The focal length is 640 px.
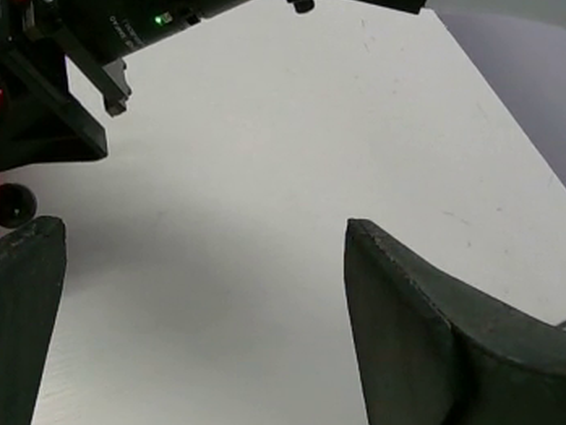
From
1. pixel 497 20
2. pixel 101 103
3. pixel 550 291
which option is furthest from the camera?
pixel 497 20

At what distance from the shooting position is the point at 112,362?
0.418m

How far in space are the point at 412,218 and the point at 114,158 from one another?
303mm

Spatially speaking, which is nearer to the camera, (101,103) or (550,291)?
(101,103)

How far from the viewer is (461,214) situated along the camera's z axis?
0.686m

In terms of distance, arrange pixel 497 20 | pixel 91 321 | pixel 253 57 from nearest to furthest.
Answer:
pixel 91 321 → pixel 253 57 → pixel 497 20

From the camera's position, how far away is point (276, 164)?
23.13 inches

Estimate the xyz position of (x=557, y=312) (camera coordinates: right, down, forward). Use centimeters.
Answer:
(27.7, 10.0, 68.1)

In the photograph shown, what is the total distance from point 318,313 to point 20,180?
25.4 centimetres

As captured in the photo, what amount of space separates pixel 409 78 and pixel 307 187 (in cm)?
26.5

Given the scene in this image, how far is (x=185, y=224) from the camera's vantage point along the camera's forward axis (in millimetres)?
502

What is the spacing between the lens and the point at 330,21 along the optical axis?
0.758 meters

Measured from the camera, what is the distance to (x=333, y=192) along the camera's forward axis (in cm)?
60.6

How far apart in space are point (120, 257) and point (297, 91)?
0.286 metres

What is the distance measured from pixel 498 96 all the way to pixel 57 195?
0.682m

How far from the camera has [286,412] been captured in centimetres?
46.5

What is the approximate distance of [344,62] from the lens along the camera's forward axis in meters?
0.728

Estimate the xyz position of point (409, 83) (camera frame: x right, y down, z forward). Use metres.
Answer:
(0.151, -0.156, 0.772)

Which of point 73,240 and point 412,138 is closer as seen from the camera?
point 73,240

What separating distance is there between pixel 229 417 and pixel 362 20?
538mm

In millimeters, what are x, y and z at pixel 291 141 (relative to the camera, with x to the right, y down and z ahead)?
(7, -68, 613)

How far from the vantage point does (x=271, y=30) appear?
69.0 cm

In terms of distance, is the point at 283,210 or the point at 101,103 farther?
the point at 283,210
